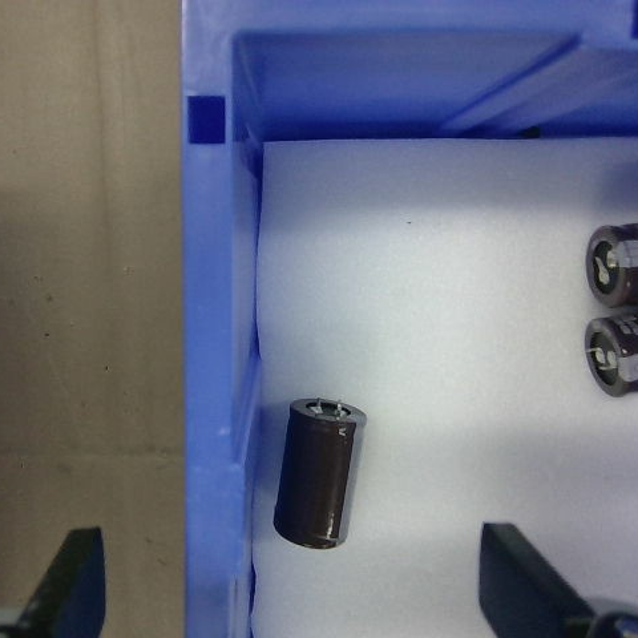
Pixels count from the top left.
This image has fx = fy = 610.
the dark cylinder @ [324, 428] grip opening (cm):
3
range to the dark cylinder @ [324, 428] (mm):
224
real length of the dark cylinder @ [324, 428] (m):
0.05
